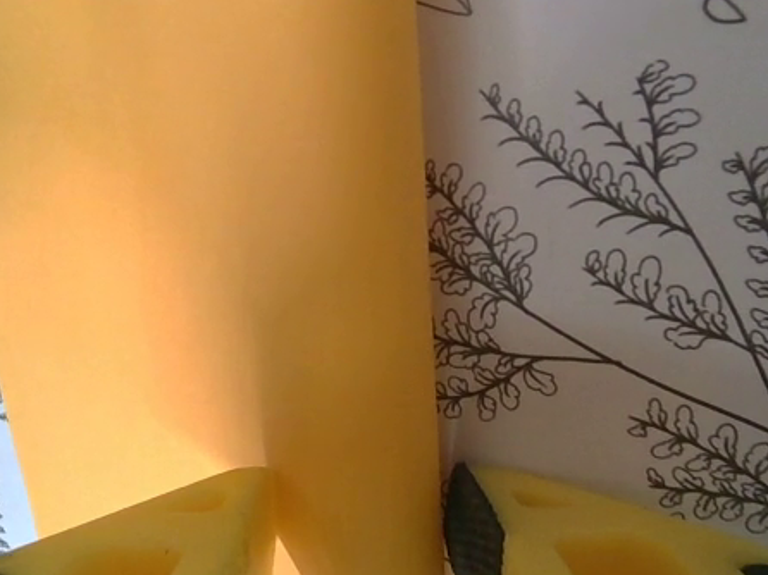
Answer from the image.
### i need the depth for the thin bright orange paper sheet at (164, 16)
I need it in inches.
3.1 inches

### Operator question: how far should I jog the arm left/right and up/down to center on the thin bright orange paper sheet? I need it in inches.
1.0 inches to the left, 2.4 inches up

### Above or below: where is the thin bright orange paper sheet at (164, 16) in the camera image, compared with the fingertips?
above

